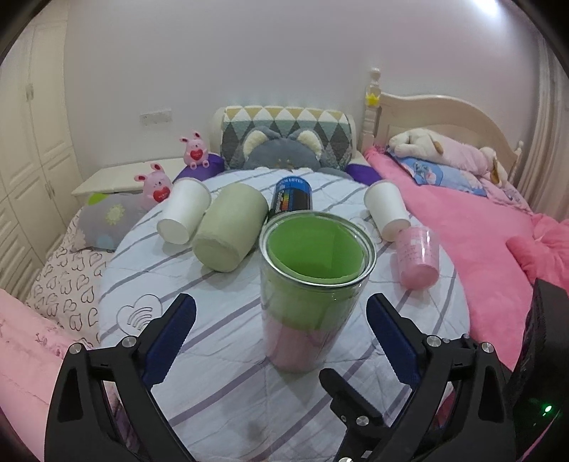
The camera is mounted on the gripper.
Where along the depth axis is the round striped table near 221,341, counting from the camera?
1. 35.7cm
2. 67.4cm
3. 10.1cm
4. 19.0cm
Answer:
4.
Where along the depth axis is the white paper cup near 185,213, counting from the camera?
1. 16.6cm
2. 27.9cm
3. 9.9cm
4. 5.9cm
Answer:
2.
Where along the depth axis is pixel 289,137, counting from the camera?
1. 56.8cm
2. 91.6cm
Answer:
2.
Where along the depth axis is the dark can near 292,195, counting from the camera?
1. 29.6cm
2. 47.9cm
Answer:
1.
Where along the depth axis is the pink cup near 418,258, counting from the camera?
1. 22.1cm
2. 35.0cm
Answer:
1.
